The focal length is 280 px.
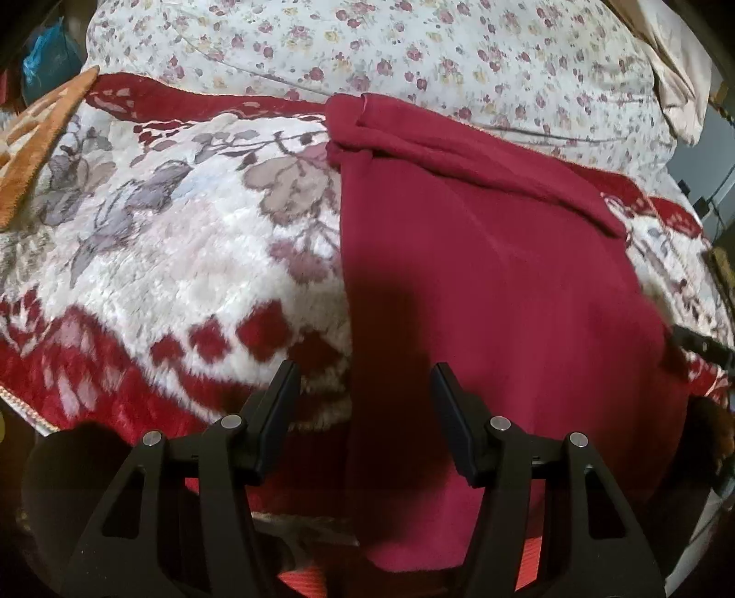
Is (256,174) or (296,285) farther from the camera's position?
(256,174)

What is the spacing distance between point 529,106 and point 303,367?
57.6 cm

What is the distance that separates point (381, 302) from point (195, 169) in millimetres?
208

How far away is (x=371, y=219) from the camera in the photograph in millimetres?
172

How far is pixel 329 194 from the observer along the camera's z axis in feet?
0.643

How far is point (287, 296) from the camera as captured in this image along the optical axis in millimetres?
157

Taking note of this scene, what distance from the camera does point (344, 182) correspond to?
185 mm

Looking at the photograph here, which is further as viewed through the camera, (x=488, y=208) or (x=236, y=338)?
(x=488, y=208)

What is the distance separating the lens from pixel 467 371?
0.134 metres

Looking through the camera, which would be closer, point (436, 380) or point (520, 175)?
point (436, 380)

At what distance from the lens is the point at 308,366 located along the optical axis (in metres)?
0.141

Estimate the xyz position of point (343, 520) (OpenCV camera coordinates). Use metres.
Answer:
(-0.011, 0.123, 0.124)

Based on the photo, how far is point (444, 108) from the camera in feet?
1.279

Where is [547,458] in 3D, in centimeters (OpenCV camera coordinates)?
(5.4, 4.6, 6.1)

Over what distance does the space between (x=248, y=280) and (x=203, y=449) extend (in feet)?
0.369

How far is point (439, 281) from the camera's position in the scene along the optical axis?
0.504 ft

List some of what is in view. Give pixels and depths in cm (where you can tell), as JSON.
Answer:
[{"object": "dark red garment", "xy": [496, 285], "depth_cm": 15.6}, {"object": "beige cloth", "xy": [675, 77]}, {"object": "plush flowered blanket", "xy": [152, 257], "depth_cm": 14.9}, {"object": "orange patterned cloth", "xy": [41, 137]}, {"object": "thick band", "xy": [459, 152]}]

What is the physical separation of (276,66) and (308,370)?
18.72 inches
